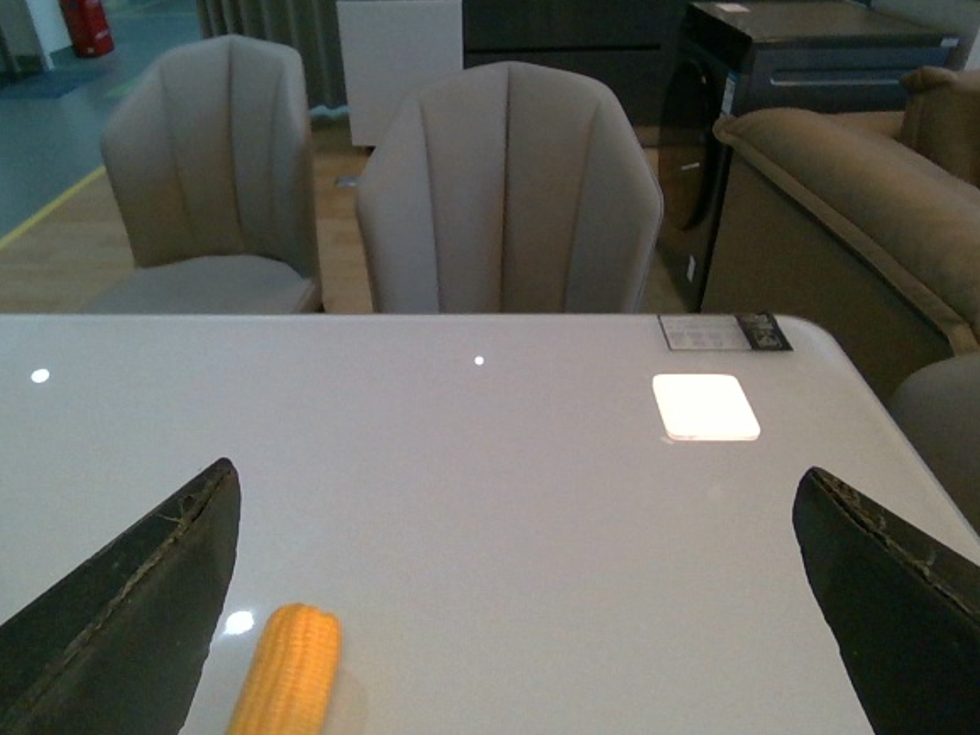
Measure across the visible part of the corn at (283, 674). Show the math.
Physical span ≈ 4.7 cm
Edges: (251, 664), (328, 689)
Span in the image = √((328 − 251)² + (689 − 664)²) = 81 px
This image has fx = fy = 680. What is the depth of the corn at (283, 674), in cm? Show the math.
Depth = focal length × physical span / span in the image = 680 × 4.7 / 81 = 39.5 cm
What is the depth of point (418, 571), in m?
0.514
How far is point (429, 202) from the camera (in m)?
1.032
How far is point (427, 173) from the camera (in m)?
1.022
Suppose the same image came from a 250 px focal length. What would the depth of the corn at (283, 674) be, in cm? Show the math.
Depth = focal length × physical span / span in the image = 250 × 4.7 / 81 = 14.5 cm
